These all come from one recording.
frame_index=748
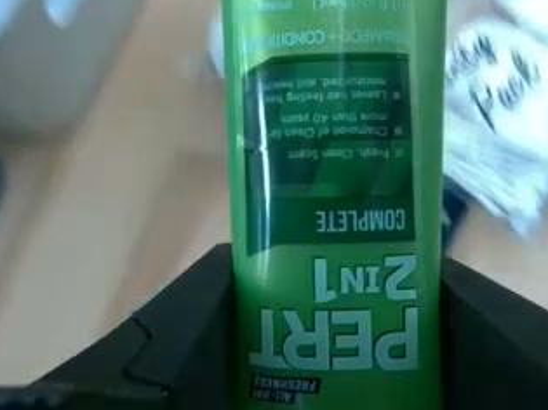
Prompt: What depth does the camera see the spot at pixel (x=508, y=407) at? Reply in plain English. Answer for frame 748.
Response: From the lens, the spot at pixel (x=508, y=407) is about 7.1 cm away.

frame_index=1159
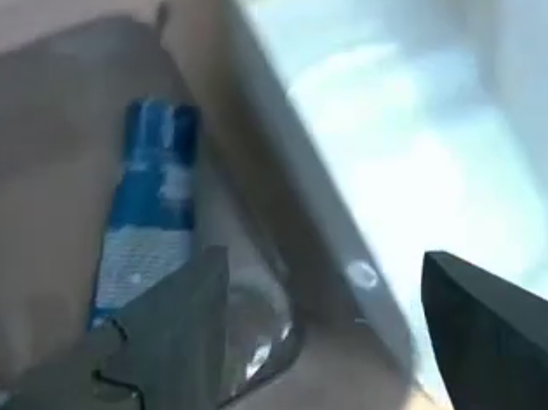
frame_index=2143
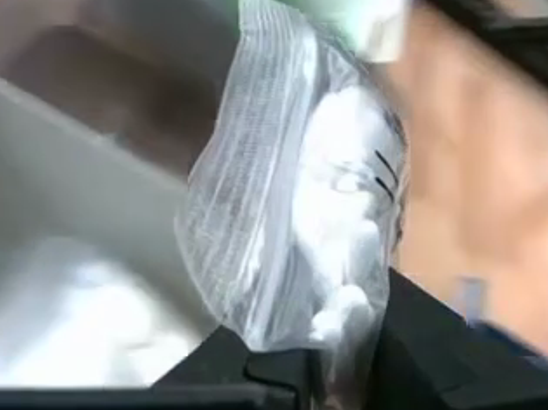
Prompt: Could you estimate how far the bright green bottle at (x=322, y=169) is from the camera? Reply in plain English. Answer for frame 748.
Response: From the lens, the bright green bottle at (x=322, y=169) is about 8.2 cm away.

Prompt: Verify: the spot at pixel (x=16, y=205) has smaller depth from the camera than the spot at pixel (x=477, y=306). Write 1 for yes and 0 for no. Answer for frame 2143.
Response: 1

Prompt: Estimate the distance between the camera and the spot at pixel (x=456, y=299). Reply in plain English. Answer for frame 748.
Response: The camera is separated from the spot at pixel (x=456, y=299) by 8.5 cm.

